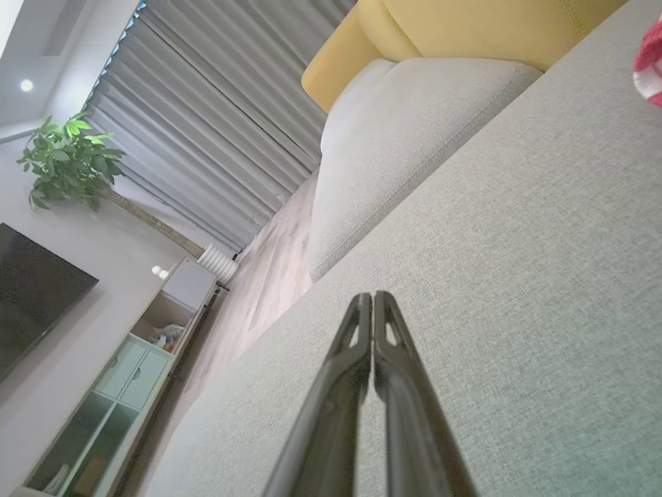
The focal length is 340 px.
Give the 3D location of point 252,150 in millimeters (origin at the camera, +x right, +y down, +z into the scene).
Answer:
(-809, -1025, 3785)

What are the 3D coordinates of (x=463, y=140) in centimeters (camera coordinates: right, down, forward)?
(22.0, -17.9, 55.8)

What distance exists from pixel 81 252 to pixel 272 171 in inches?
74.08

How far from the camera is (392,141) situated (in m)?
0.698

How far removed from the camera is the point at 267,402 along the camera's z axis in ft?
1.186

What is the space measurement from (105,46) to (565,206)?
4259mm

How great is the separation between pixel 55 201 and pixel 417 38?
10.538ft

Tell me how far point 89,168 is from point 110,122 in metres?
0.810

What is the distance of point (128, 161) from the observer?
386.9 cm

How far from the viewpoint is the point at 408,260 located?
312mm

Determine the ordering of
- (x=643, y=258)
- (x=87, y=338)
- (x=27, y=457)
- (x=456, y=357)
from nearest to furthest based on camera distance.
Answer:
(x=643, y=258), (x=456, y=357), (x=27, y=457), (x=87, y=338)

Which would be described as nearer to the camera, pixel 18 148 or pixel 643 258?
pixel 643 258

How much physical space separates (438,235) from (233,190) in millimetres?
3919

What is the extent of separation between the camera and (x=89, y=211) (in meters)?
3.251

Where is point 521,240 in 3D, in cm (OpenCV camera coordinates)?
(12.7, -0.6, 21.6)

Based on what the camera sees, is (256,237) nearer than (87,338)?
No

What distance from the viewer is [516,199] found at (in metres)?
0.246

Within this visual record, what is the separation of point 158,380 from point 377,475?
2.456 metres

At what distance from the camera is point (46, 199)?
301.5 centimetres

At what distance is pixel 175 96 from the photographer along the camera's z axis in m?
3.576

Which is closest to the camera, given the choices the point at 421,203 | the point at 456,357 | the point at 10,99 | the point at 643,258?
the point at 643,258

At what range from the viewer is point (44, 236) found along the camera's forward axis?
9.204ft
